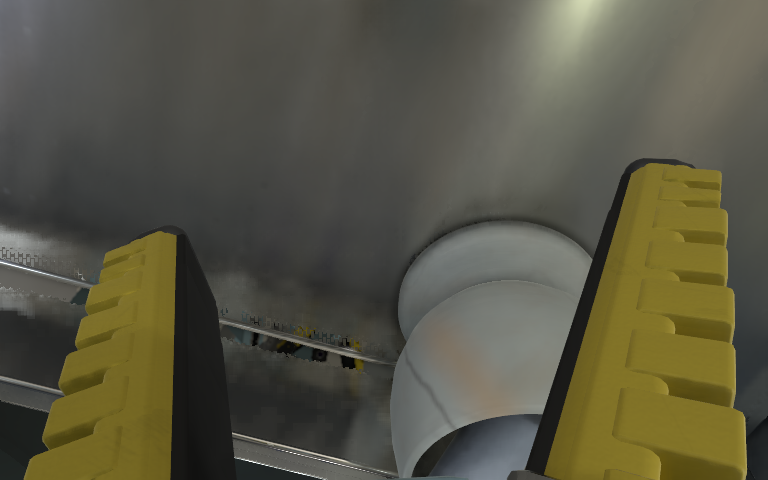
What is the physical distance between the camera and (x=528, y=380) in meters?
0.247

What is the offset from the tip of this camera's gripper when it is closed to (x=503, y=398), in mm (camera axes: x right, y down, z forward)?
(50, 71, 103)

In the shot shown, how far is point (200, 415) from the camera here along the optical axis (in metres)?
0.090

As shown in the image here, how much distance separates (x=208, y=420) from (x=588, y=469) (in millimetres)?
64

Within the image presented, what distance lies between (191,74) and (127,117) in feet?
0.180

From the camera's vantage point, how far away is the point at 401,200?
357 millimetres

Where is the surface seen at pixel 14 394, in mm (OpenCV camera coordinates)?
(-234, 98, 344)

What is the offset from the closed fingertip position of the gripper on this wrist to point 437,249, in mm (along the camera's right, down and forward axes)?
(32, 6, 220)

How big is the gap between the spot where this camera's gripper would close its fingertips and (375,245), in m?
0.238

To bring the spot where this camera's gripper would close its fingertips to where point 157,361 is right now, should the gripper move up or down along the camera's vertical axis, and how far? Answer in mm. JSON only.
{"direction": "down", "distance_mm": 20}

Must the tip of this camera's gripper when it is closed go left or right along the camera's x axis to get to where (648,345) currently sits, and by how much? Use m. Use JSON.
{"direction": "right", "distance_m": 0.032}

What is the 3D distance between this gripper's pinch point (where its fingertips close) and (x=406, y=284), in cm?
23.9

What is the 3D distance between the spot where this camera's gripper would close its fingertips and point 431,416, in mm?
147

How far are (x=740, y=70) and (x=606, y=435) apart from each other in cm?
31.1

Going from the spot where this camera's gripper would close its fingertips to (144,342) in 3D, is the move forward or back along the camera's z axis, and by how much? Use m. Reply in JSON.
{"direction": "back", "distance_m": 0.043}

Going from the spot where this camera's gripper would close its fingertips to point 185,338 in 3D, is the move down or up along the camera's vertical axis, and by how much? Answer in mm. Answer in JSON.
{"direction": "down", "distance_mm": 18}

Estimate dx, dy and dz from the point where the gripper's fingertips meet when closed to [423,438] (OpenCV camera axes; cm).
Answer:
(1.5, 9.4, 11.7)

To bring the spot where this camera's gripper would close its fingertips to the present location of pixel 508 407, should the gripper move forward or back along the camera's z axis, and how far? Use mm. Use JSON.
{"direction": "forward", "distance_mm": 100}

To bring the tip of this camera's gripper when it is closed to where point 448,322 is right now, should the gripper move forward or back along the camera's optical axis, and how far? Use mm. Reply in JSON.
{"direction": "forward", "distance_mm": 151}

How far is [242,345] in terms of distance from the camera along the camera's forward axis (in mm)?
411
